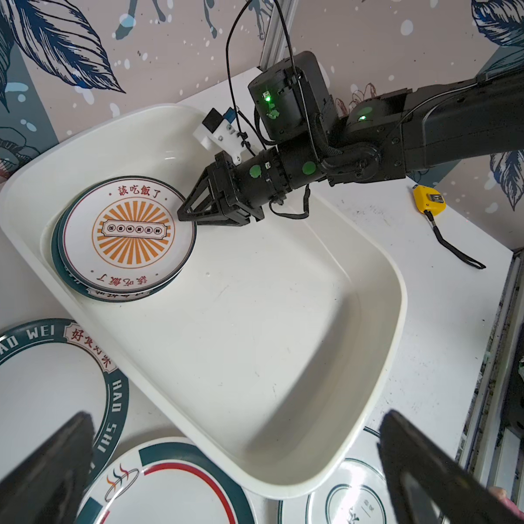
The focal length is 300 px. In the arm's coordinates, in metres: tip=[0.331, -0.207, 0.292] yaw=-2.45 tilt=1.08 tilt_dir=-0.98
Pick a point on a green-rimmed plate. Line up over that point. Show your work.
Green-rimmed plate: at (22, 417)
Spot straight below the gripper: (190, 456)
Gap right in the picture ≈ -0.176 m
Gap up in the picture ≈ 0.031 m
Picture right, in the arm's axes = (cos(yaw), sin(yaw)) = (cos(-2.45), sin(-2.45)) = (-0.770, -0.638)
Picture up, in the arm's axes = (-sin(yaw), cos(yaw)) = (0.638, -0.770)
Move = gap right × picture right + gap up × picture up = -0.176 × (-0.770, -0.638) + 0.031 × (0.638, -0.770) = (0.155, 0.088) m
Target = tip + move = (0.331, -0.207) + (0.155, 0.088) = (0.486, -0.119) m
Distance to move = √(0.155² + 0.088²) = 0.178 m
Lined up before moving (within 0.02 m)? 0.178 ≥ 0.02, so no
